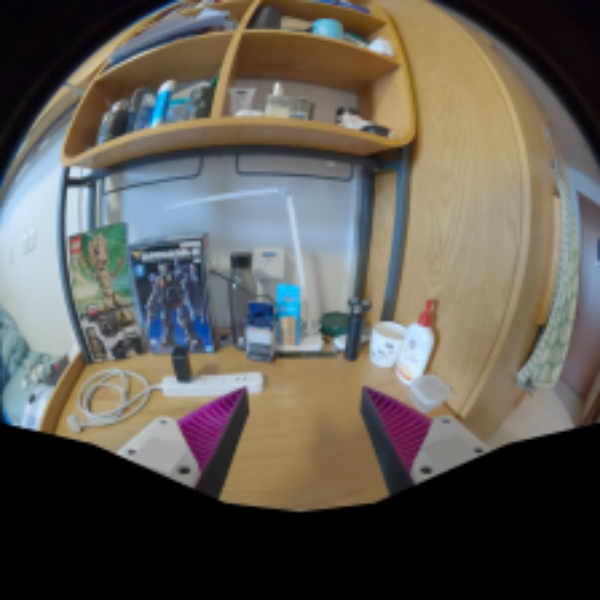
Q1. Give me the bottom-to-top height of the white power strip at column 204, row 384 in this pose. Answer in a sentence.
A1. I'd say 28 mm.

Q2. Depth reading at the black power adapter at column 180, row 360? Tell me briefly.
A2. About 412 mm.

